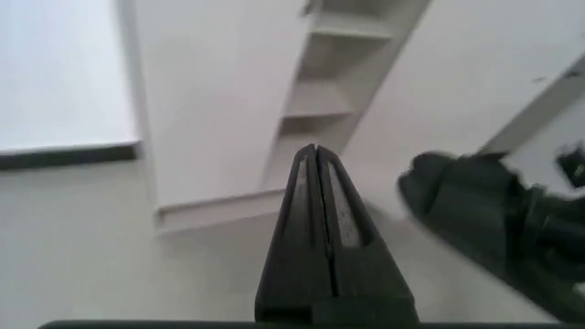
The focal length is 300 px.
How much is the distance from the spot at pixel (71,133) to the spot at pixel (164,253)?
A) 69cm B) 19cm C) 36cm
C) 36cm
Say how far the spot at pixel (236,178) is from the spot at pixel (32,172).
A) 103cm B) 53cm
B) 53cm
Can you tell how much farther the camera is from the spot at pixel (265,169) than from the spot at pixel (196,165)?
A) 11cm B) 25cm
A) 11cm
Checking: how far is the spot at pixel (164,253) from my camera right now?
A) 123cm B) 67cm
B) 67cm
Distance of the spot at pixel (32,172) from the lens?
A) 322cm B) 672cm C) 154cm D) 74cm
D) 74cm
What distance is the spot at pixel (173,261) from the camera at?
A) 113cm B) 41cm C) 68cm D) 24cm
C) 68cm
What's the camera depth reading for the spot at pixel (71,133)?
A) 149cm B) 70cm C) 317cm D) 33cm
B) 70cm
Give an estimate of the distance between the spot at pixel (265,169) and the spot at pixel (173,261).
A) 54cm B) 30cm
B) 30cm
